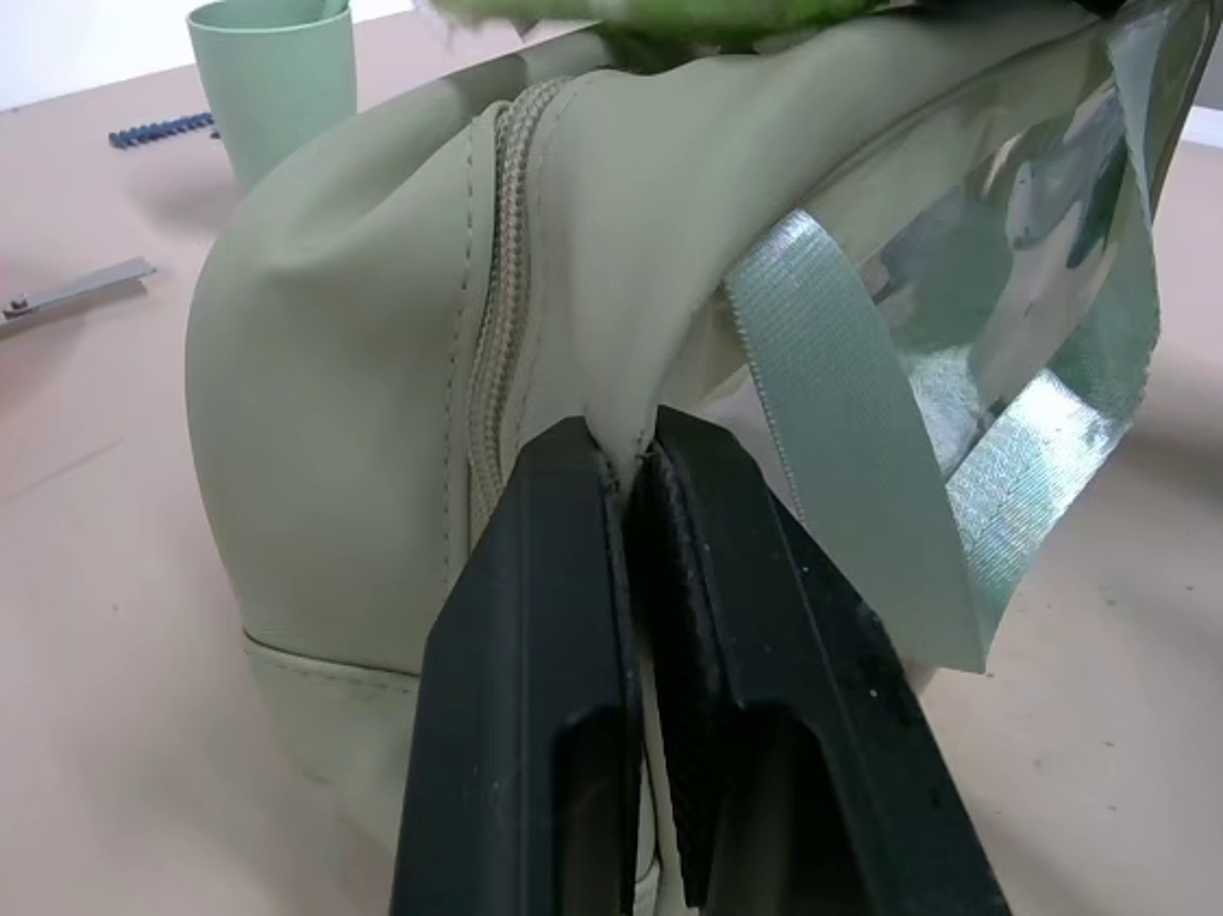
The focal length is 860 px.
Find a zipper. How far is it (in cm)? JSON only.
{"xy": [505, 312], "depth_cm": 11.5}
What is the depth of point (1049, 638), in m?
0.240
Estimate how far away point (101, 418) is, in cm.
31.2
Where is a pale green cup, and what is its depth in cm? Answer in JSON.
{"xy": [277, 68], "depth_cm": 36.1}
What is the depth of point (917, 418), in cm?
11.6
